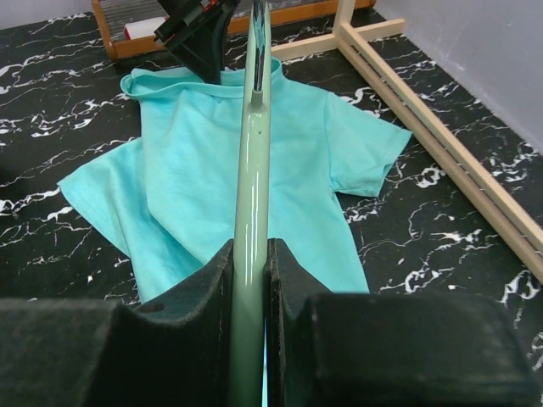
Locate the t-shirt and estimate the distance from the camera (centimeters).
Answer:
(195, 144), 38.0 centimeters

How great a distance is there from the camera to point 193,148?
37.5cm

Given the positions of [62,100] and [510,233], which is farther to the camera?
[62,100]

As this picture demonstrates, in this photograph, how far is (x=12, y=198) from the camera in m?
0.396

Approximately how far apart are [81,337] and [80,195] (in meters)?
0.417

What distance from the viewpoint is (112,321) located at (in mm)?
32

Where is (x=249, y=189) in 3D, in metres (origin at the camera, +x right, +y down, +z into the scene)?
(-0.008, -0.006, 0.121)

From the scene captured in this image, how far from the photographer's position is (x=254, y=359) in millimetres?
103

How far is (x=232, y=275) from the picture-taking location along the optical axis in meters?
0.114

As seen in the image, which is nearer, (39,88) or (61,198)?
(61,198)

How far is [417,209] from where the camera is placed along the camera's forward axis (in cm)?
41.4

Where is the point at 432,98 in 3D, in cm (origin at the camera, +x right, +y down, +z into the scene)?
(25.2, -17.0, 52.2)

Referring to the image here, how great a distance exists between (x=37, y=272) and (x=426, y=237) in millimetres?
436

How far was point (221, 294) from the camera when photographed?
84 mm

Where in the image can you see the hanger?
[254,153]

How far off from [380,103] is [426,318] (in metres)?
0.527

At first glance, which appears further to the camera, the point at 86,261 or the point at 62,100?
the point at 62,100

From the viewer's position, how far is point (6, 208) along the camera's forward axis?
1.276 feet

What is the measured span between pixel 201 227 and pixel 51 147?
0.259m
